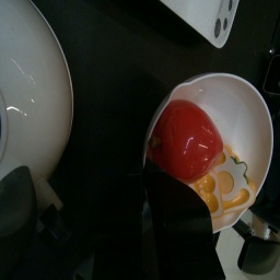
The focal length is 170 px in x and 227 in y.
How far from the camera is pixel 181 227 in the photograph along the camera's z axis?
0.232 ft

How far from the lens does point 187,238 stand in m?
0.07
